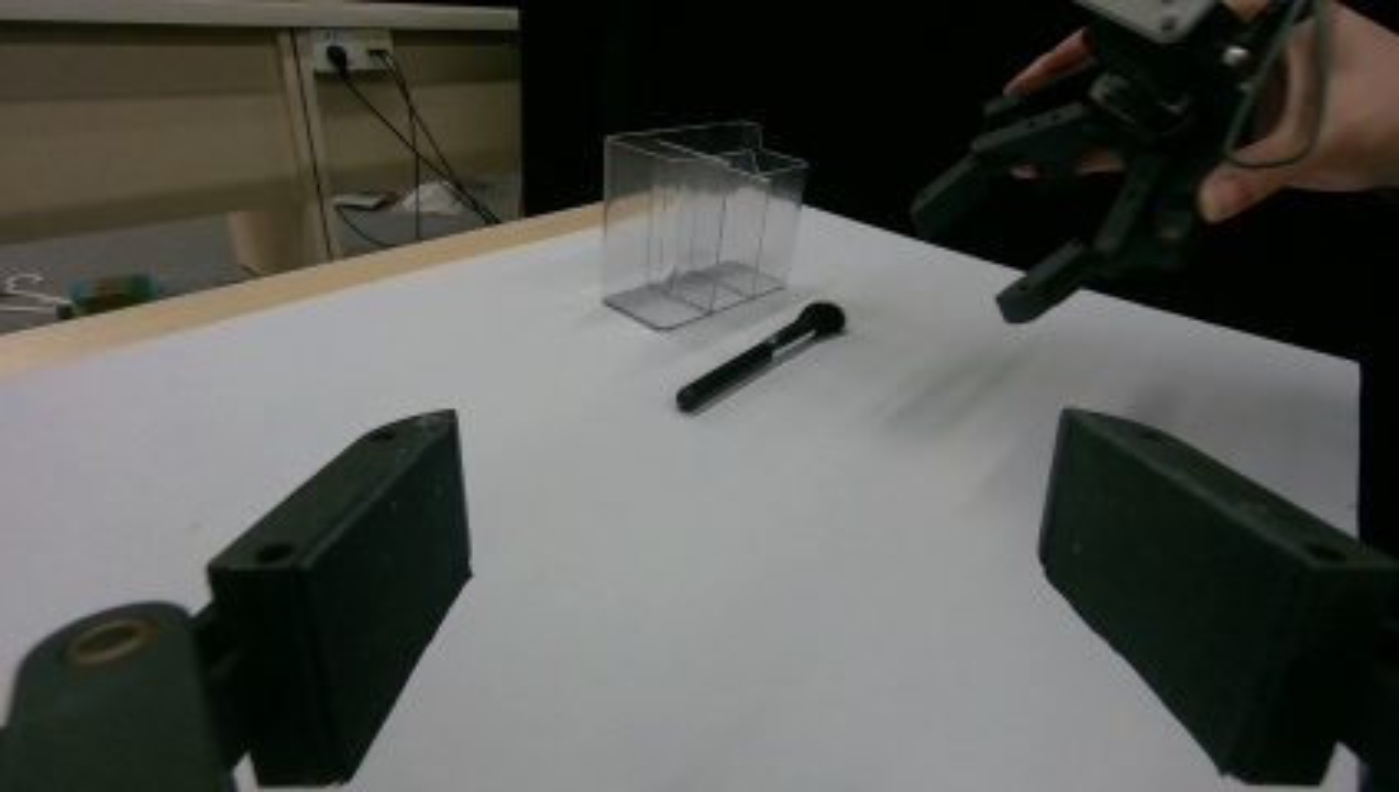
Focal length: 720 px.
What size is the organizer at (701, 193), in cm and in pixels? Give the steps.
True size ≈ 12.2 cm
Opposite edges: (704, 127), (704, 315)
Apparent size = 315 - 127 = 188 px
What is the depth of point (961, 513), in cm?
31.6
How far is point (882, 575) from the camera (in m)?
0.277
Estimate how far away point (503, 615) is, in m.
0.241
